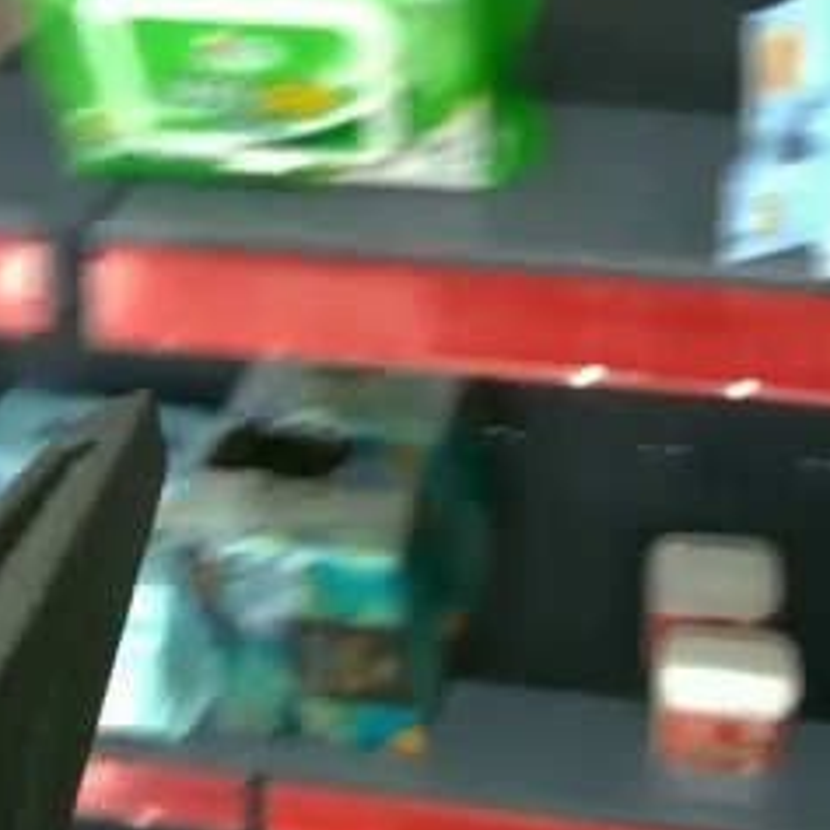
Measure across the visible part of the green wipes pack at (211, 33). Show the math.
Actual size ≈ 19.0 cm
Opposite edges: (37, 29), (527, 43)
Apparent size = sqrt((527 - 37)^2 + (43 - 29)^2) = 490 px
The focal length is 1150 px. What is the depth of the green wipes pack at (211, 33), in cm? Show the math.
Distance from the camera = focal length * actual size / apparent size = 1150 * 19.0 / 490 = 44.6 cm
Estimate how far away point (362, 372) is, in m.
0.71
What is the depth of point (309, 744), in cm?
71.2
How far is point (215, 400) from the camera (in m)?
0.83
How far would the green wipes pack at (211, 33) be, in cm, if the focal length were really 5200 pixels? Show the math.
Distance from the camera = focal length * actual size / apparent size = 5200 * 19.0 / 490 = 201.6 cm
